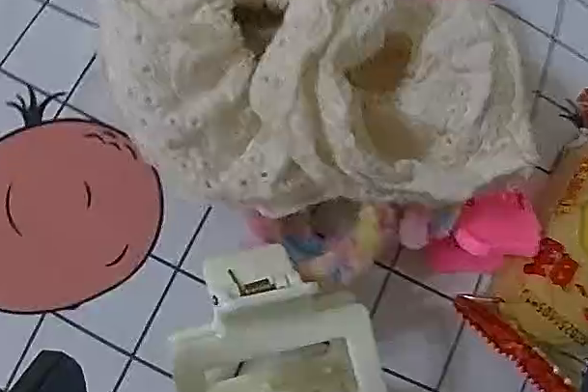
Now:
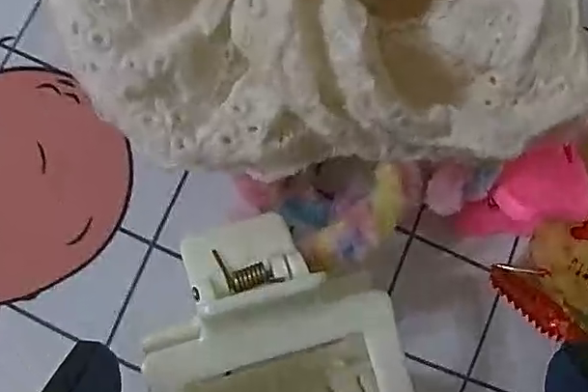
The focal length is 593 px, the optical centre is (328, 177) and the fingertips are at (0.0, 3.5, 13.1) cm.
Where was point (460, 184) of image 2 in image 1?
[425, 223]
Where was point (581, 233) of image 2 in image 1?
[532, 268]
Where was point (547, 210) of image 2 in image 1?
[500, 248]
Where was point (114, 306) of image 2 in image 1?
[143, 318]
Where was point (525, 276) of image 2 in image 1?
[485, 304]
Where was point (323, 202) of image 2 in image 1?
[317, 240]
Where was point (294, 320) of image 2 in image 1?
[291, 324]
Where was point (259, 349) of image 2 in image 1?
[263, 346]
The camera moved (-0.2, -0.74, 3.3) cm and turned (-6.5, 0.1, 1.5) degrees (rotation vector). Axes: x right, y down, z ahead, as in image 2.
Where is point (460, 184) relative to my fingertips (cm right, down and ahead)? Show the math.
Same point in image 1: (425, 223)
Lens distortion: small
Corrected for the turn = (425, 223) rotated by (6.5, -0.1, -1.5) degrees = (424, 153)
Disparity in x = 424 - 460 = -36 px
Pixels from centre = 424 - 328 = 96 px
Depth = (focal length × move right - pixels from centre × move ahead) / disparity = (593 × (-0.2) - 96 × 3.3) / (-36) = (-118.6 - 316.8) / (-36) = -435.4 / (-36) = 12.1 cm
Right of the camera = (x - centre x) × depth / focal length = (460 - 328) × 12.1 / 593 = 2.7 cm
Down from the camera = (y - centre y) × depth / focal length = (184 - 177) × 12.1 / 593 = 0.1 cm
Offset = (right, down, depth) - fingertips = (2.7, 0.1, 12.1) - (0.0, 3.5, 13.1) = (2.7, -3.4, -1.0) cm
Would closing now pinch that exact spot? no
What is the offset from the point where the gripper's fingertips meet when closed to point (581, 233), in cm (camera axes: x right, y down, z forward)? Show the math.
Same point in image 1: (532, 268)
Lens distortion: too large to triangulate
Depth by eye ≈ 13.8 cm
Right of the camera ≈ 6.3 cm
Down from the camera ≈ 1.4 cm
Offset = (right, down, depth) - fingertips = (6.3, 1.4, 13.8) - (0.0, 3.5, 13.1) = (6.3, -2.1, 0.7) cm
Would closing now pinch that exact spot? no
